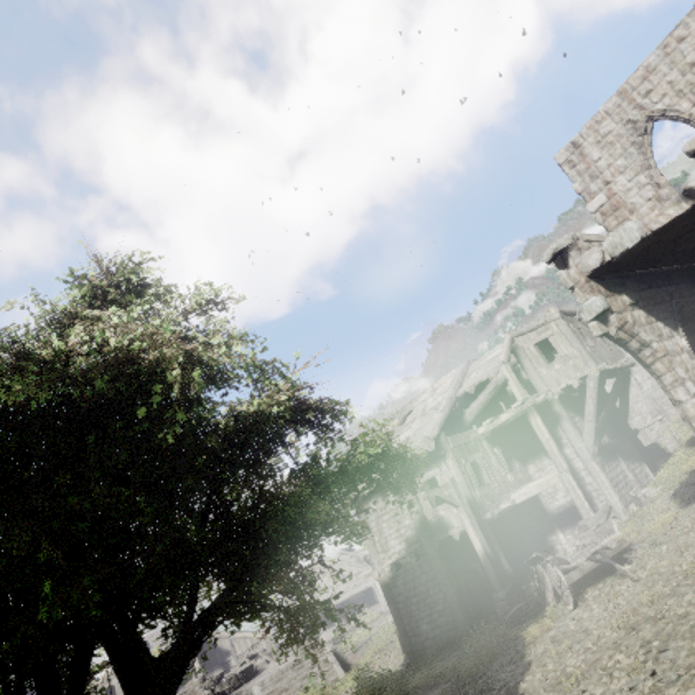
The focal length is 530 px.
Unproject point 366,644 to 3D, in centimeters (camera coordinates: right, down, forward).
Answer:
(146, 1815, 3394)

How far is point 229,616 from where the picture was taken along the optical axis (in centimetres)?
1111

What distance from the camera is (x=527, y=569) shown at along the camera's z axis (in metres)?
21.5

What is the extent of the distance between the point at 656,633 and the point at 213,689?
27204 millimetres

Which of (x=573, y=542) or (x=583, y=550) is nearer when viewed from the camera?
(x=583, y=550)

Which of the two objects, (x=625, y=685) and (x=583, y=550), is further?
(x=583, y=550)

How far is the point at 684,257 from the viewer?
496 inches

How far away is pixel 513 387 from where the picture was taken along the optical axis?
19.6m

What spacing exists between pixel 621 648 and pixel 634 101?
14.1 meters

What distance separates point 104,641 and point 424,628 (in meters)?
13.4

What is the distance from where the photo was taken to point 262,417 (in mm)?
9160

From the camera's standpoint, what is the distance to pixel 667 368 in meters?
10.2

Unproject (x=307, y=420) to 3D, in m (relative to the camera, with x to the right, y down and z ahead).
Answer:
(-0.68, 1.34, 10.25)

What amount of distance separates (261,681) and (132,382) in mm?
27501

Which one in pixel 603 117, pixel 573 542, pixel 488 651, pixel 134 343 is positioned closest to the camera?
pixel 134 343

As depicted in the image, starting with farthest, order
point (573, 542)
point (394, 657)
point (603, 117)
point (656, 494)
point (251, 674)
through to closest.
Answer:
point (251, 674)
point (394, 657)
point (573, 542)
point (656, 494)
point (603, 117)

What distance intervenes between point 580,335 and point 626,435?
6141mm

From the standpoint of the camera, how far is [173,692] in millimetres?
9037

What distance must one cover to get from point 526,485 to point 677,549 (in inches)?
365

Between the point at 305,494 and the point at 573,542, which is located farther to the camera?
the point at 573,542

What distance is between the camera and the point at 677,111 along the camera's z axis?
13181 mm

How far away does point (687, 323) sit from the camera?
11.8 metres

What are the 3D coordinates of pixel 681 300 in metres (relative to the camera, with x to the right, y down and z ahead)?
(8.29, -1.16, 12.02)
